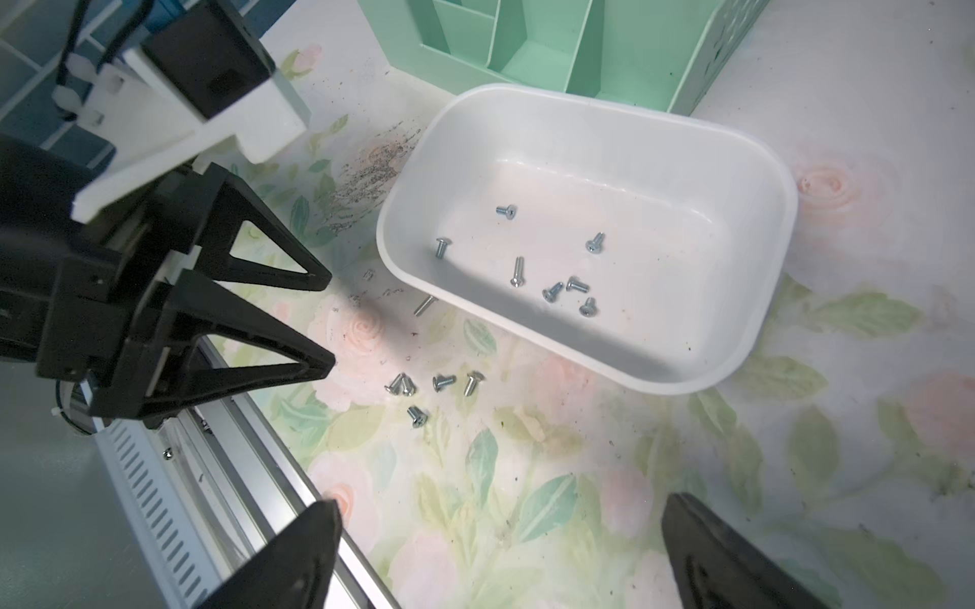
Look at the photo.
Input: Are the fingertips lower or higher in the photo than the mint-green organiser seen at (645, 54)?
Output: In the photo, the fingertips appear lower than the mint-green organiser seen at (645, 54).
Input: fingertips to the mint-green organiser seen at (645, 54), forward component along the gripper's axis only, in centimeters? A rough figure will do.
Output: The mint-green organiser seen at (645, 54) is 26 cm ahead.
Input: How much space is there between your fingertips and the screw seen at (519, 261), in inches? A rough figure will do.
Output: Around 8 in to the screw seen at (519, 261).
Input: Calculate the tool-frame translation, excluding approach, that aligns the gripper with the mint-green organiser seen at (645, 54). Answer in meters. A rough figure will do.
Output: Aligning the claw with the mint-green organiser seen at (645, 54) in gripper coordinates takes 0.12 m to the right and 0.14 m up.
